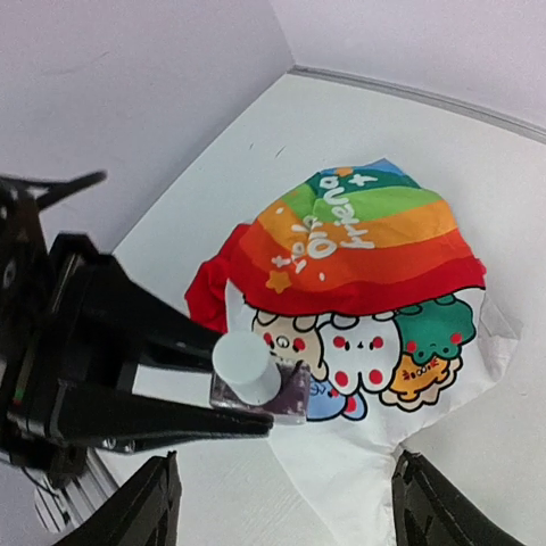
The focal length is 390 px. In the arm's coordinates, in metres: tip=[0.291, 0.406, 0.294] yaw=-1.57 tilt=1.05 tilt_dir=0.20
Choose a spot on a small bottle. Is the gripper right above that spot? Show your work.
Small bottle: at (258, 381)
Going straight down, the gripper lands at: (393, 479)
Offset right in the picture: about -0.014 m
Offset up in the picture: about 0.028 m
Picture right, in the arm's axes = (cos(yaw), sin(yaw)) = (cos(-1.57), sin(-1.57)) = (0.001, -1.000)
Picture up, in the arm's axes = (-sin(yaw), cos(yaw)) = (1.000, 0.001)
Move = offset right * picture right + offset up * picture up = -0.014 * (0.001, -1.000) + 0.028 * (1.000, 0.001) = (0.028, 0.014) m
New position = tip + move = (0.291, 0.406) + (0.028, 0.014) = (0.319, 0.420) m
Length of the move = sqrt(0.028^2 + 0.014^2) = 0.031 m
Lined up (within 0.02 m)? 0.031 >= 0.02, so no
